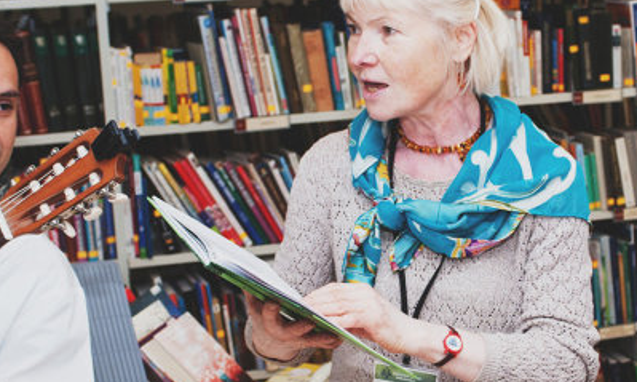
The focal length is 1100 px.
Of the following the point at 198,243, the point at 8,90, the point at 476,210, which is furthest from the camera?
the point at 8,90

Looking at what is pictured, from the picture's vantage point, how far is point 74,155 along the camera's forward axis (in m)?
1.63

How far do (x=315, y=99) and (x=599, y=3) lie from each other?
1089 millimetres

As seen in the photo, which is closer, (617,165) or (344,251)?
(344,251)

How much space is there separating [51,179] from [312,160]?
1.25ft

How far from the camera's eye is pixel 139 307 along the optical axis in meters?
2.85

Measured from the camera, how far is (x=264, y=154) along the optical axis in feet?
12.2

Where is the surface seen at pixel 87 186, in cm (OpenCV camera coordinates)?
(-33, -1, 160)

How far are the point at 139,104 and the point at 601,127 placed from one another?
171 cm

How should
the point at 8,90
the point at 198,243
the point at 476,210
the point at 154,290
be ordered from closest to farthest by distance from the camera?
the point at 198,243
the point at 476,210
the point at 8,90
the point at 154,290

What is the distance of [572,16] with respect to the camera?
145 inches

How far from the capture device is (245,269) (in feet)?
4.12

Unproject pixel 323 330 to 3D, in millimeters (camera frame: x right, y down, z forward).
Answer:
(7, 186, 1474)

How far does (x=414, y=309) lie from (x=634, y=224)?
102 inches

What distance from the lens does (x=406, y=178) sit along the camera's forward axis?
1.62 m

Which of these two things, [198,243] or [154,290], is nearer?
[198,243]

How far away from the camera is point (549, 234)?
1529 mm

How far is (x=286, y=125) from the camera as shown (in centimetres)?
353

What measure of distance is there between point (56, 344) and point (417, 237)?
0.60m

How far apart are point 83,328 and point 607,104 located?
2799 millimetres

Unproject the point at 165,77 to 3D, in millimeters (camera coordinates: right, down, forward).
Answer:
(-485, -361, 3535)

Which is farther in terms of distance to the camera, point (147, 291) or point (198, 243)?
point (147, 291)

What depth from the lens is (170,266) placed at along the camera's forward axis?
387cm
